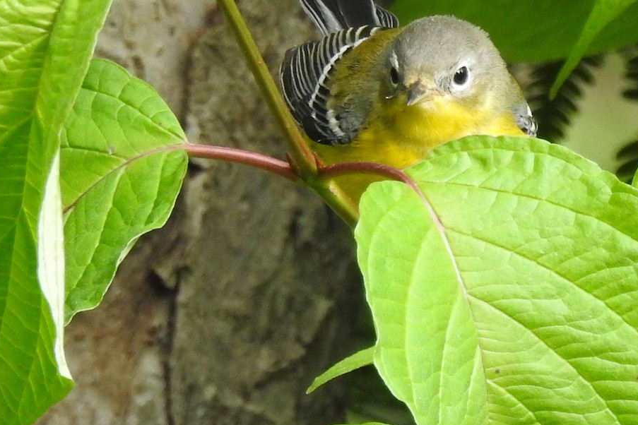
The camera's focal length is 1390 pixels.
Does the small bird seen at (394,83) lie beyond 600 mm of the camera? No.
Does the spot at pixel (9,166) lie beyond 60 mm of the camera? Yes.
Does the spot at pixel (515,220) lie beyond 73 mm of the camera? Yes.
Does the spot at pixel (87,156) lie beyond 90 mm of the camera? Yes.
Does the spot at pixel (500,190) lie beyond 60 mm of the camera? Yes.
